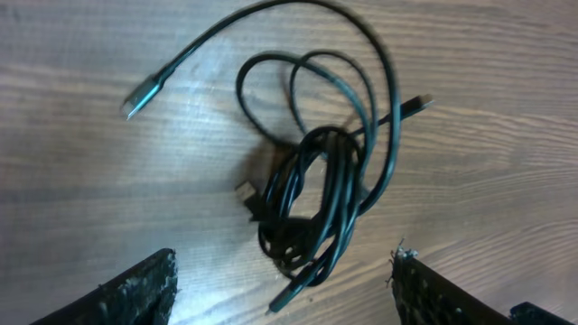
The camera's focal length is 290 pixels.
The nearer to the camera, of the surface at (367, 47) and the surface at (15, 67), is the surface at (15, 67).
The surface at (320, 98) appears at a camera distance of 25.3 cm.
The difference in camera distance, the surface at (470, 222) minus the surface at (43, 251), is 18.7 cm.
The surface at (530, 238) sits 44.2 cm from the camera.
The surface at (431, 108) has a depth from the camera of 31.4 cm.
